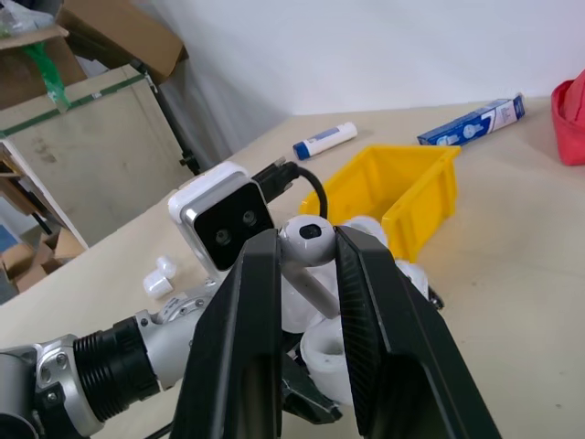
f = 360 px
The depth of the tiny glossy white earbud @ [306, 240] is 0.098 metres.
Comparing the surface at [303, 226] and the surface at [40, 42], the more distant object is the surface at [40, 42].
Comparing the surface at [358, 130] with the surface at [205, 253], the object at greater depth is the surface at [358, 130].
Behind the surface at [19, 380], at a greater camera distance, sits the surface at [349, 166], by 0.223 metres.
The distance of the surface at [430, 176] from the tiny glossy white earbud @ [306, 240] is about 0.296 metres.
